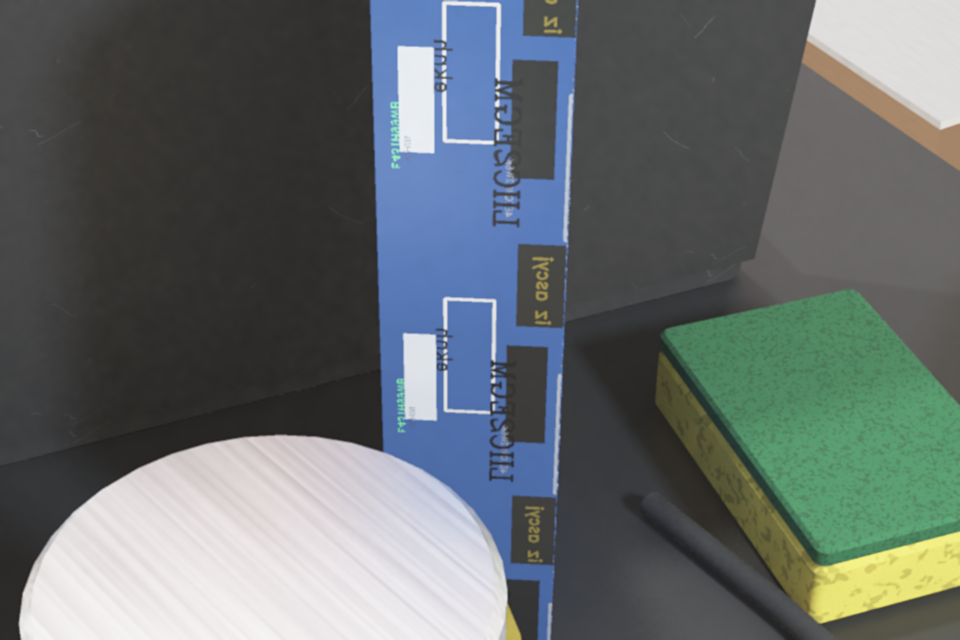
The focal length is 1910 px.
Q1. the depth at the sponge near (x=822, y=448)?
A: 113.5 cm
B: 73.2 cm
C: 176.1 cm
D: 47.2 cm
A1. D

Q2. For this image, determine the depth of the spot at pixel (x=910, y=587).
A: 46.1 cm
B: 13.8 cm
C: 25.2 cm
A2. A

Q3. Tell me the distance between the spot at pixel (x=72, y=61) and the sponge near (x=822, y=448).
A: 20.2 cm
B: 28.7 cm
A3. A

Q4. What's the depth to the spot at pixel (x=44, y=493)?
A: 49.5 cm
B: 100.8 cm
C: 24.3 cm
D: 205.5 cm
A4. A

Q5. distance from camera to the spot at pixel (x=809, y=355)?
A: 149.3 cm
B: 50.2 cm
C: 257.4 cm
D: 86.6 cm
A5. B

